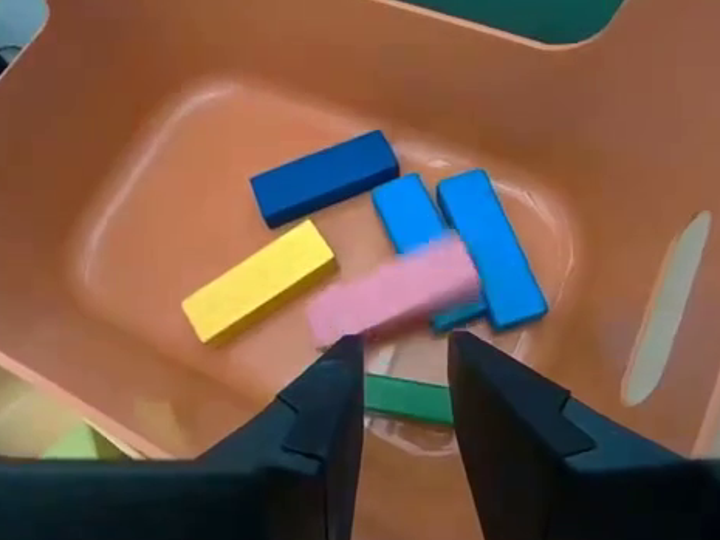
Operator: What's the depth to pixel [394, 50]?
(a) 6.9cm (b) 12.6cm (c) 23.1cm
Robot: (c)
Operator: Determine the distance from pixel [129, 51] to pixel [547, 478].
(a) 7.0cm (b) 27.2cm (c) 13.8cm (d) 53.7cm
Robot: (b)
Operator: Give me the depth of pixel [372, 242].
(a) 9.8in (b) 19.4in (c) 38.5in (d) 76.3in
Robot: (a)
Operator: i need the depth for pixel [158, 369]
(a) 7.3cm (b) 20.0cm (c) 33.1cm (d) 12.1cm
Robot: (b)
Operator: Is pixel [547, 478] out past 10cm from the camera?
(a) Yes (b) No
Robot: (b)
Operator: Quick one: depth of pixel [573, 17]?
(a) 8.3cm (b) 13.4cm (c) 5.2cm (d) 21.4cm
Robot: (d)
